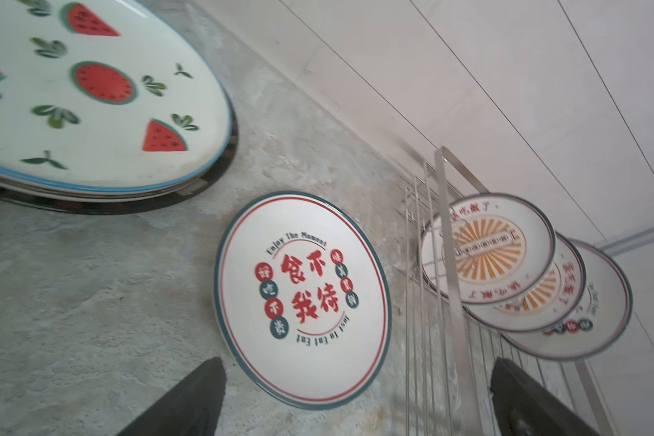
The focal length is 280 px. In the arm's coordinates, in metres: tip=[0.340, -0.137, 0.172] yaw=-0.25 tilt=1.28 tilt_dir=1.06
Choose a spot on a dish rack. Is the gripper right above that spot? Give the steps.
Dish rack: at (440, 344)
Spot straight below the gripper: (194, 429)
Gap right in the image ~ 0.293 m
Gap up in the image ~ 0.106 m
Image right, in the arm's axes = (cos(yaw), sin(yaw)) = (cos(-0.25), sin(-0.25)) = (0.969, -0.247)
Image up, in the arm's axes = (-sin(yaw), cos(yaw)) = (0.247, 0.969)
Move = gap right * image right + gap up * image up = 0.293 * (0.969, -0.247) + 0.106 * (0.247, 0.969) = (0.310, 0.030) m
Target = tip + move = (0.340, -0.137) + (0.310, 0.030) = (0.650, -0.107) m
Length of the move = sqrt(0.310**2 + 0.030**2) = 0.311 m
Lined up (within 0.02 m)? 0.311 >= 0.02, so no
